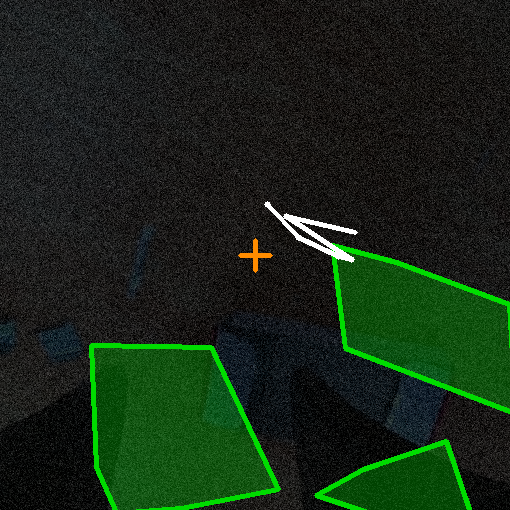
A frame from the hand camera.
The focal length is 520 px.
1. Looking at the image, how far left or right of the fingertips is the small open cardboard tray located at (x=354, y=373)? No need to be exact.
47 mm to the right
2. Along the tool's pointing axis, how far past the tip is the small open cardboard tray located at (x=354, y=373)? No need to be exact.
11 mm
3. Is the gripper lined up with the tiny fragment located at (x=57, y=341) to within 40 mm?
No
